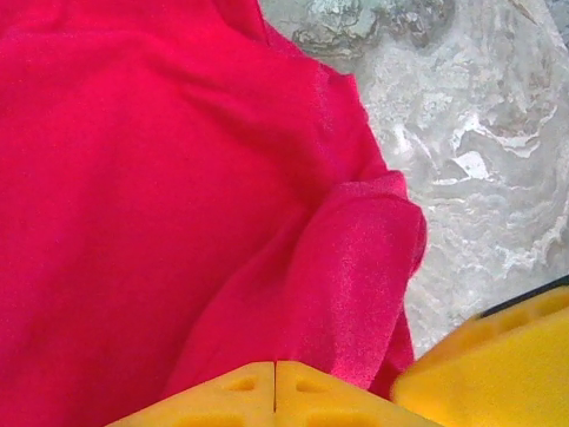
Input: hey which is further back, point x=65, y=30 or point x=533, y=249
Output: Point x=533, y=249
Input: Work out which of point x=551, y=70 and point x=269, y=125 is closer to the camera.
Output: Point x=269, y=125
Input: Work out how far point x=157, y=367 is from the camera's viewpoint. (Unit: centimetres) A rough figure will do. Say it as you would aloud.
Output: Sixteen centimetres
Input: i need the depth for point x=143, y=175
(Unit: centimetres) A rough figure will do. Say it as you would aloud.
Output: Seventeen centimetres
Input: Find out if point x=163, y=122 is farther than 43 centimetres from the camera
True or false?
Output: False
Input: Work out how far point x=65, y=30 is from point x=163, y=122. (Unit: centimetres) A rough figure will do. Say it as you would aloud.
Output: Five centimetres
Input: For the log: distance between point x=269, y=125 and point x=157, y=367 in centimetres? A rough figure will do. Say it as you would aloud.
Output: Ten centimetres
